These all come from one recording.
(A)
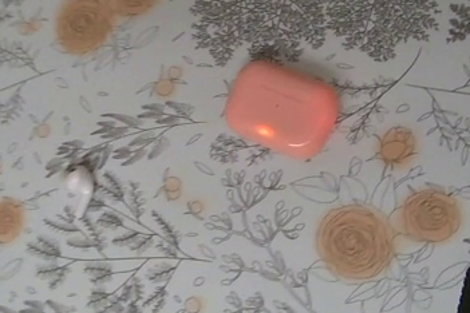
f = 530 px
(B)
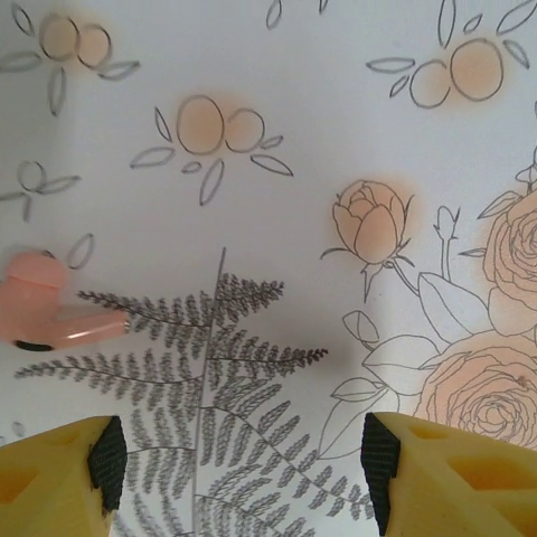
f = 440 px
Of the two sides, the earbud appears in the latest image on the left.
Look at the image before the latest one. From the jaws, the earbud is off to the left as seen in the photo.
